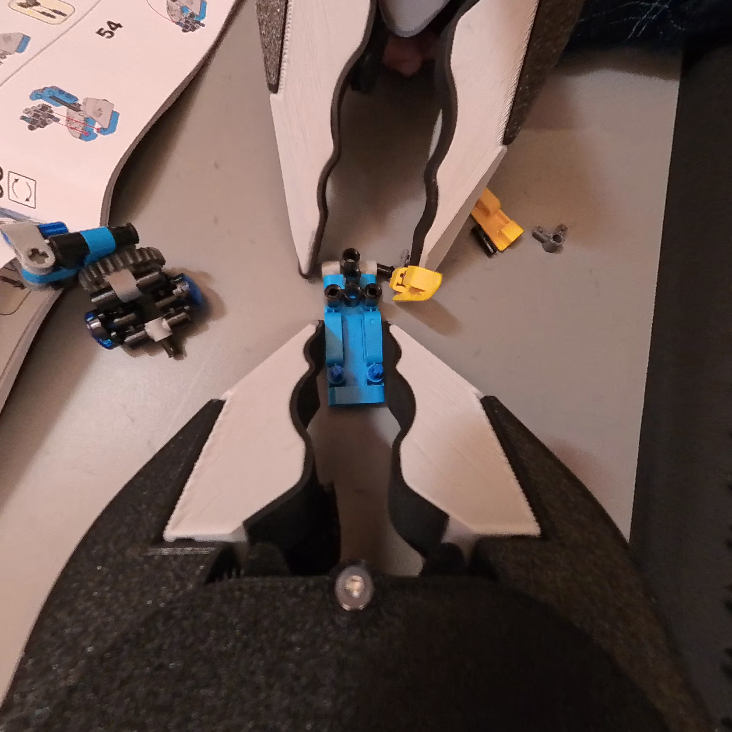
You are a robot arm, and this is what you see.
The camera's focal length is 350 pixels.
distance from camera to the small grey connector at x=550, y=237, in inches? ~6.8in
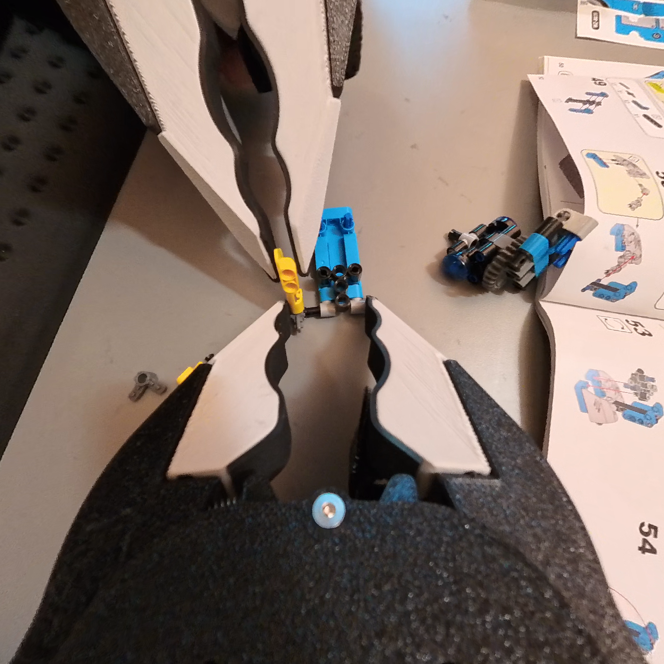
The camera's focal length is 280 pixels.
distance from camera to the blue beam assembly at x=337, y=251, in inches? ~6.2in
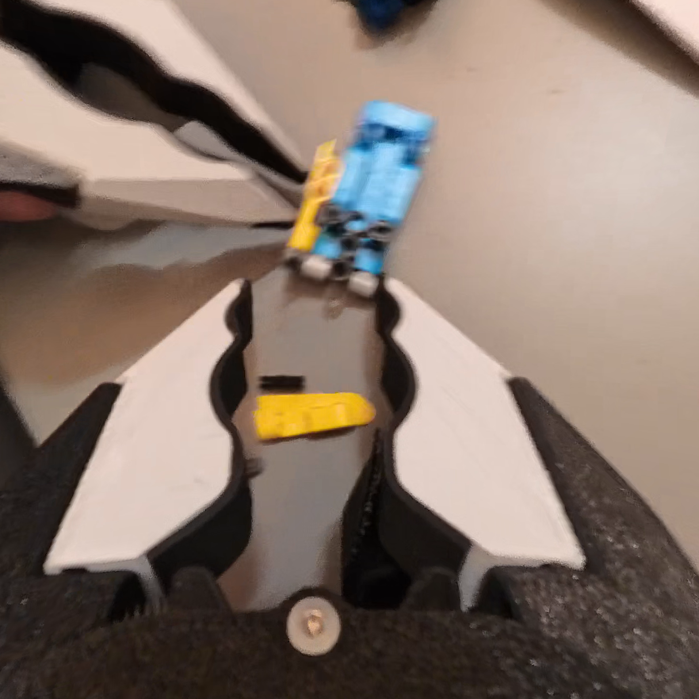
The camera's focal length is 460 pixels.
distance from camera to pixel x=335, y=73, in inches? ~6.6in
